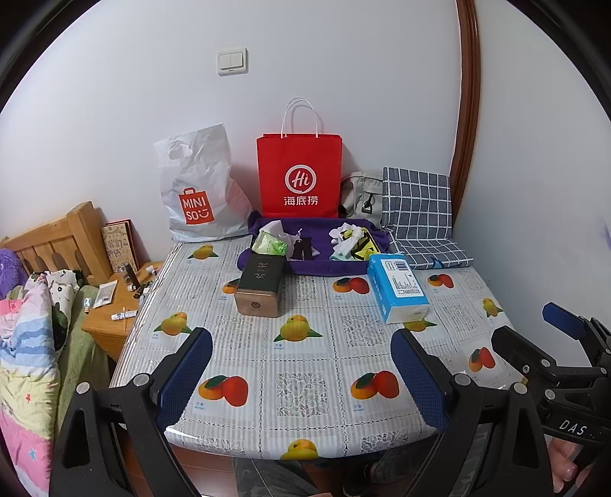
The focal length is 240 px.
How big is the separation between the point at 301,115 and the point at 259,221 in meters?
0.35

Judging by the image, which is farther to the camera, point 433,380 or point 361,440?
point 361,440

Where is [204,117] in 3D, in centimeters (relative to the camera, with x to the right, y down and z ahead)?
(-30.0, -45.4, 57.2)

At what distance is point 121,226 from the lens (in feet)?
2.34

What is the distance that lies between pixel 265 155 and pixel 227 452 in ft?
2.11

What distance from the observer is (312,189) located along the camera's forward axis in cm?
63.5

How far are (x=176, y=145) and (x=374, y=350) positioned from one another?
60.9cm

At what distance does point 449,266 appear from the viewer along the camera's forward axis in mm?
564

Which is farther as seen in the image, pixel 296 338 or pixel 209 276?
pixel 209 276

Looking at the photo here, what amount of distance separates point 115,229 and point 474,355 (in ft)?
3.92

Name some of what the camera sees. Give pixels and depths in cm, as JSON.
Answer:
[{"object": "purple tray", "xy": [305, 267], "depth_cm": 52.8}, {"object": "blue tissue pack", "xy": [397, 288], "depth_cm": 43.1}, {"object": "dark tin", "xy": [260, 284], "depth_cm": 42.8}]

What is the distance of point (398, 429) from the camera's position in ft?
0.89

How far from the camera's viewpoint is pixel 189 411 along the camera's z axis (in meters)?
0.29

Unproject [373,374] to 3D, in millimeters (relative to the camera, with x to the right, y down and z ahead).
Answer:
(120, 183, 351)

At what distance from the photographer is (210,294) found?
48.9cm

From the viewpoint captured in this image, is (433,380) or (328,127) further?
(328,127)

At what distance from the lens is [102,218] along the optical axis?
27.95 inches

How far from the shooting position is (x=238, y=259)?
53.9 cm
